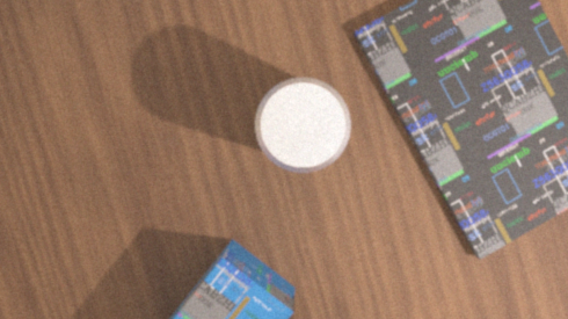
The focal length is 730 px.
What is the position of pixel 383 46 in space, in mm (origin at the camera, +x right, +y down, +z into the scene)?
(83, -94, 597)

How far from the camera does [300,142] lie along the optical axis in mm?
500

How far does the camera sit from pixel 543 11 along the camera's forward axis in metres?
0.592

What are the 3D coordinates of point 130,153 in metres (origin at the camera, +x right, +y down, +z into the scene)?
(-0.128, -0.005, 0.626)

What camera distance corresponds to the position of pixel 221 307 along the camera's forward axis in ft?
1.802

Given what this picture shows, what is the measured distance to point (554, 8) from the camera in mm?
608

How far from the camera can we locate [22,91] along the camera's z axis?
62.6cm

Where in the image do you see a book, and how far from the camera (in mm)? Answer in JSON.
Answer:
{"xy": [492, 102], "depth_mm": 597}

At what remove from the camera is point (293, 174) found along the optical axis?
2.045ft

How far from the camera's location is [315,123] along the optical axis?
1.636ft

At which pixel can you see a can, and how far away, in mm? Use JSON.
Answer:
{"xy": [303, 124], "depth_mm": 499}

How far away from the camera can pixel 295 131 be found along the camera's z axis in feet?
1.638
